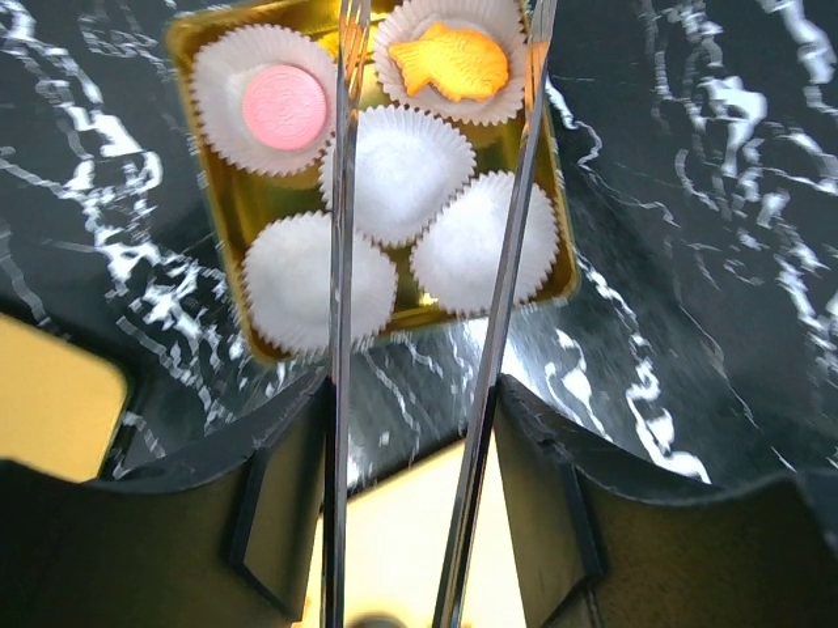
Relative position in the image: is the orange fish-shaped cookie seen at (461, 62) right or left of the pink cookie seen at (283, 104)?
right
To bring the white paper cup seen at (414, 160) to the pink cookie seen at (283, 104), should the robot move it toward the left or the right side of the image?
left
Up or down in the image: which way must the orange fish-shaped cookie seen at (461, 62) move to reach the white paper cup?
down
